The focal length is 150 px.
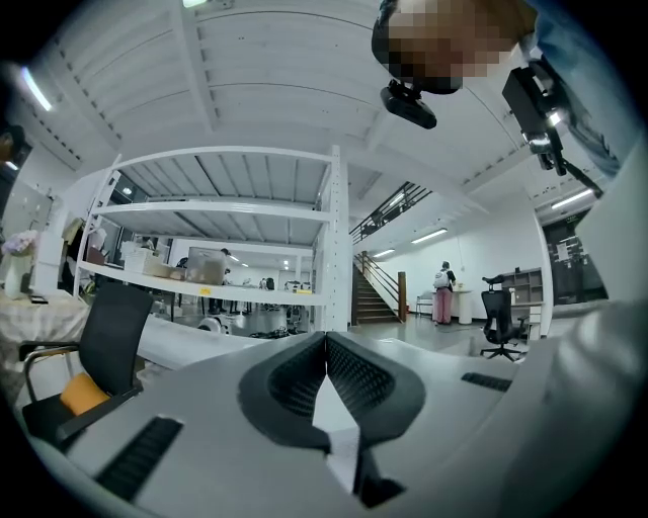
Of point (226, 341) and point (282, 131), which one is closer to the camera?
point (226, 341)

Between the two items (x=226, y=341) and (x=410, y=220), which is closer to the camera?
(x=226, y=341)

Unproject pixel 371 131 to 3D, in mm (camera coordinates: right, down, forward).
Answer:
(551, -1470, 1431)

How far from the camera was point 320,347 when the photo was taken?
98 millimetres

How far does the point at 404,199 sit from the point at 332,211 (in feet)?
12.868

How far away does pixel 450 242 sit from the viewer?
331.4 centimetres

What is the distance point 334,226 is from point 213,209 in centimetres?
61.9

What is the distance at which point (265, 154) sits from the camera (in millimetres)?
784

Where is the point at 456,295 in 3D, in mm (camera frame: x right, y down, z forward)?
(3083, 900, 2843)

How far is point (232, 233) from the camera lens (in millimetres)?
1054

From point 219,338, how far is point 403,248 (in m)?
5.228

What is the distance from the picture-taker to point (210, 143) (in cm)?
131.9

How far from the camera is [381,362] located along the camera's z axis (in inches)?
2.53

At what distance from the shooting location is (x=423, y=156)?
1.668m

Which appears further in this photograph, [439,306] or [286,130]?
[439,306]

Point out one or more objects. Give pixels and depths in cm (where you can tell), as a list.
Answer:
- white shelving rack (228,218)
- staircase (375,293)
- person (442,291): 280.6 cm
- office chair (498,320)

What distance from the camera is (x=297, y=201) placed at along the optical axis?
4.486 ft

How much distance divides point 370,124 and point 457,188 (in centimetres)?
188.6
